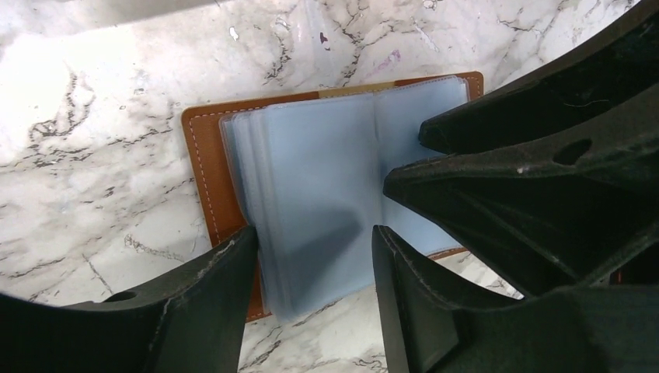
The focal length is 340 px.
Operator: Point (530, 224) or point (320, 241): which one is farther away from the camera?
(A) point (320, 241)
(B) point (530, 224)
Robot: (A) point (320, 241)
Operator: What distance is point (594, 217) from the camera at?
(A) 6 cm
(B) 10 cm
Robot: (B) 10 cm
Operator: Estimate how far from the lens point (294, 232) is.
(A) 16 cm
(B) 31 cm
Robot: (A) 16 cm
